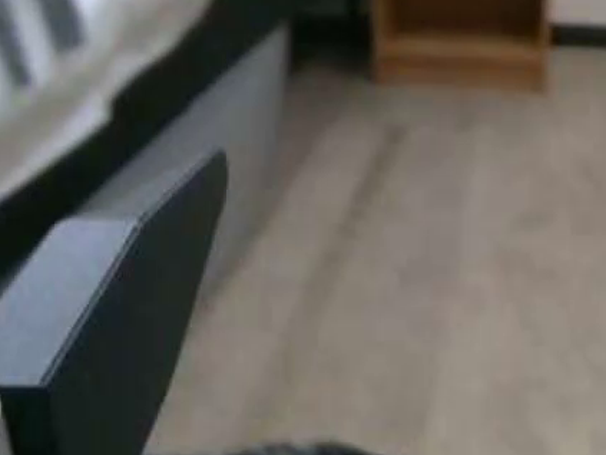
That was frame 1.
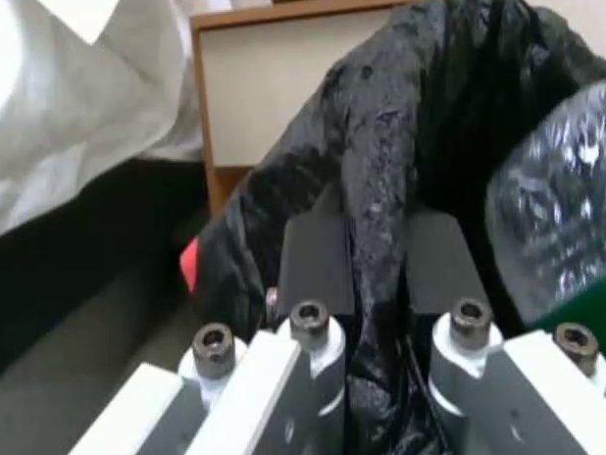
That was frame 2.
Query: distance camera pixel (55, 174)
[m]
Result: 0.481 m.
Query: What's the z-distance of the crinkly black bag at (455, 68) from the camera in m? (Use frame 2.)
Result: 0.155 m.
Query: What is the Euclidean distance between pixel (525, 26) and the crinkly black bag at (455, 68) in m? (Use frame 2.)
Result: 0.031 m.
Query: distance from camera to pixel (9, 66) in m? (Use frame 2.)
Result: 0.421 m.
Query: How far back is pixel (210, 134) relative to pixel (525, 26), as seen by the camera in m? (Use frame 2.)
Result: 0.537 m.
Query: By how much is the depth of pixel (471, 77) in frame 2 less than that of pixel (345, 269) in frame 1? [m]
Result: 0.865 m.
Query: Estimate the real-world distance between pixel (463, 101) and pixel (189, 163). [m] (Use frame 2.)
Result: 0.639 m.
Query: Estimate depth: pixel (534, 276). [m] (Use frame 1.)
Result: 0.962 m.
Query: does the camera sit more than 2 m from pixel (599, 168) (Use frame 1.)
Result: No.
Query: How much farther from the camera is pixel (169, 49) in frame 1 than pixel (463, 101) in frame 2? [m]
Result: 0.674 m.
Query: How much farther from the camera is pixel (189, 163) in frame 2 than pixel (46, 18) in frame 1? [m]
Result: 0.190 m.
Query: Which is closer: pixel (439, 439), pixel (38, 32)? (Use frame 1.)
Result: Pixel (38, 32).
